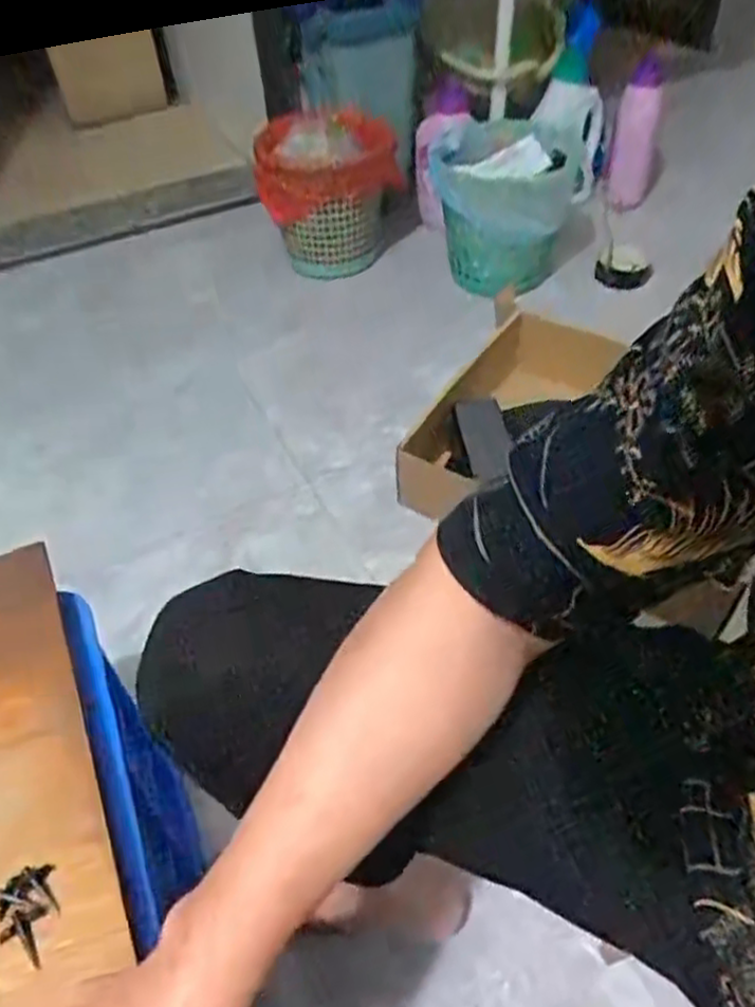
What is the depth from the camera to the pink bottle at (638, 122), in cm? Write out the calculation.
Edges: (649, 52), (624, 210)
Physical span across the view ≈ 28.2 cm
Span in pixels = √((649 − 624)² + (210 − 52)²) = 160 px
Focal length ≈ 740 px
Depth = focal length × physical span / span in pixels = 740 × 28.2 / 160 = 130.4 cm
